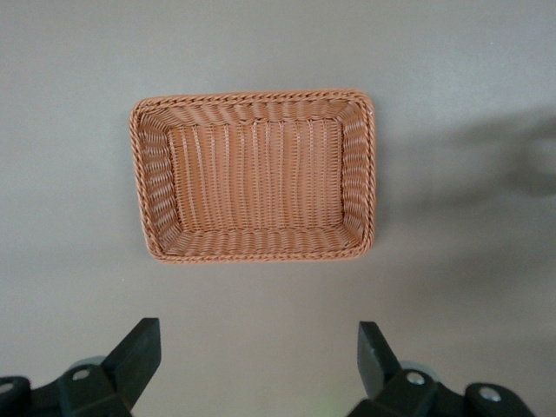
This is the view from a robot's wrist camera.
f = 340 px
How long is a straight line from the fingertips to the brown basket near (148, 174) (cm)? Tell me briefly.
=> That's about 40.2 cm.
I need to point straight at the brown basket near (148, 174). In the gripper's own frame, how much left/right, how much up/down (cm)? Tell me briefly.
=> The gripper should go 18.7 cm left and 8.9 cm up.
